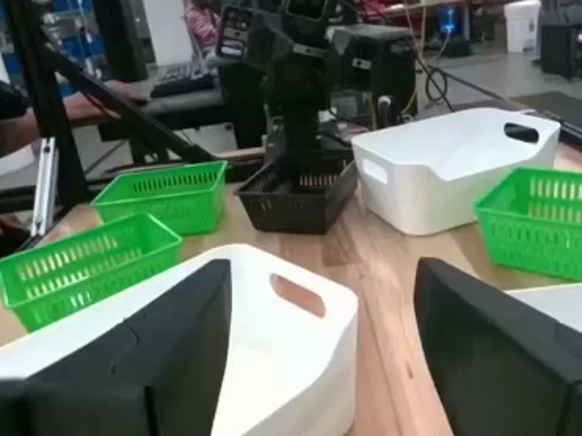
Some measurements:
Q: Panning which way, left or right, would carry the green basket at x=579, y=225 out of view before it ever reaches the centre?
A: left
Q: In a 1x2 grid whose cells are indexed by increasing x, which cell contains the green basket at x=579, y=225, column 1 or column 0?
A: column 1
